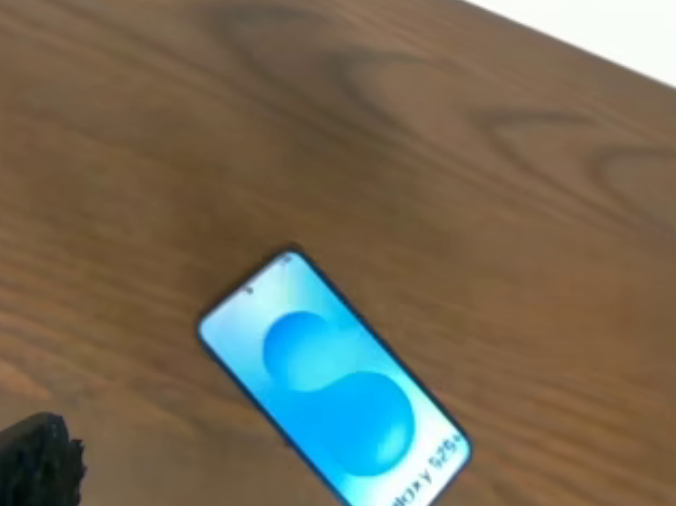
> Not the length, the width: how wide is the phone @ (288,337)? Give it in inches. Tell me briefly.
Edge to edge, the phone @ (288,337) spans 2.8 inches.
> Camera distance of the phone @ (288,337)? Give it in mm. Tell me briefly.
The camera sees the phone @ (288,337) at a depth of 382 millimetres.
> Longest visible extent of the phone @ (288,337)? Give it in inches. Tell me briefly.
The span of the phone @ (288,337) along its longest direction is 6.2 inches.
